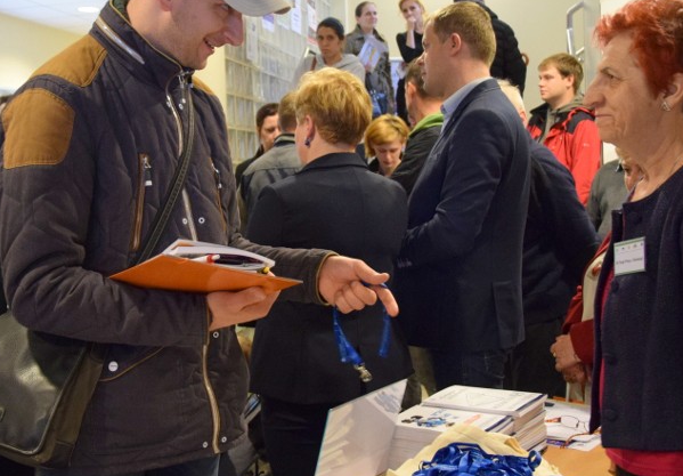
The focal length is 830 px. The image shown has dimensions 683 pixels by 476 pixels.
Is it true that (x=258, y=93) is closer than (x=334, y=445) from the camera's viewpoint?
No

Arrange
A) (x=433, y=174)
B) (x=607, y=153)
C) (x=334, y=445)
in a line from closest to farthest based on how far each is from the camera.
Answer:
1. (x=334, y=445)
2. (x=433, y=174)
3. (x=607, y=153)

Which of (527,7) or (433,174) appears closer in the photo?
(433,174)

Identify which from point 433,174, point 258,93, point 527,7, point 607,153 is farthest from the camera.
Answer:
point 527,7

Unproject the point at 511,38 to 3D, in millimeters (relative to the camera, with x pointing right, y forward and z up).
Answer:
(939, 4555, 1103)

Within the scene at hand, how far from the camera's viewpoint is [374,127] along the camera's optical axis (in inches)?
155

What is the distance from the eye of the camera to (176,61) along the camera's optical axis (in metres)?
1.54

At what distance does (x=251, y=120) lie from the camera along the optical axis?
656cm

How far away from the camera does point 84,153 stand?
4.58 feet

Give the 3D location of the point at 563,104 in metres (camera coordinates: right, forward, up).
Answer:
(1.39, 5.15, 0.83)

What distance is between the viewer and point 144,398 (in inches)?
57.0

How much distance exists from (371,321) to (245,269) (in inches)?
47.0

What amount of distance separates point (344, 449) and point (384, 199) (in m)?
0.96

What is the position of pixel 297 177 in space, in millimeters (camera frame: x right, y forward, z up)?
(-134, 2517, 183)

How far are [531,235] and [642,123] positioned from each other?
1.66 m

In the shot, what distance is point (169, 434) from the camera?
4.83 feet

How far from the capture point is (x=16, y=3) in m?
10.4

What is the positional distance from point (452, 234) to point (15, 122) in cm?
152

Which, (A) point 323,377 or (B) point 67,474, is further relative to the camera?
(A) point 323,377

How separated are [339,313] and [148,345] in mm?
1099

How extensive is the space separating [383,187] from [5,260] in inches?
55.4

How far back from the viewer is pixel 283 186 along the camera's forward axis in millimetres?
2472

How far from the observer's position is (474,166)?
2.61m
